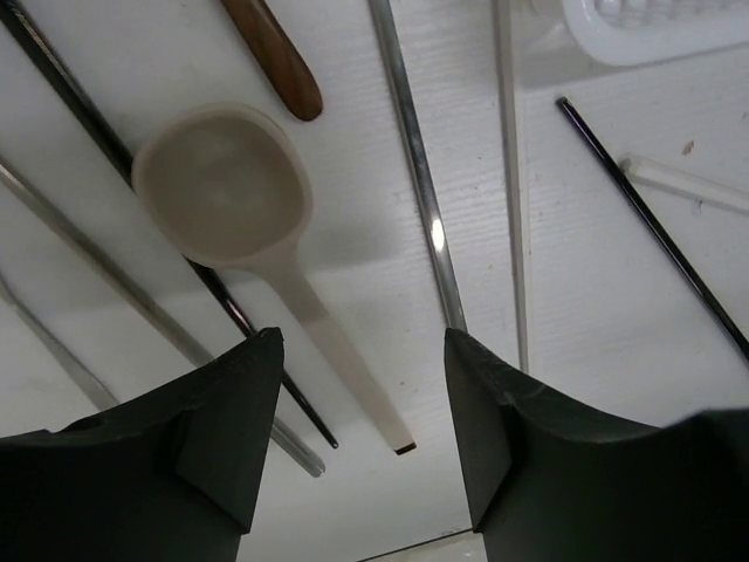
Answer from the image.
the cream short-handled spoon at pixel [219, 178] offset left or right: 4.5 cm to the left.
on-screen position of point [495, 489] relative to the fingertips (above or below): Below.
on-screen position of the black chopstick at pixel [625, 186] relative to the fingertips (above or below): Above.
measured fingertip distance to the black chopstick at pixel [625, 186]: 12.2 cm.
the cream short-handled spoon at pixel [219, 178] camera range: 14.8 cm.
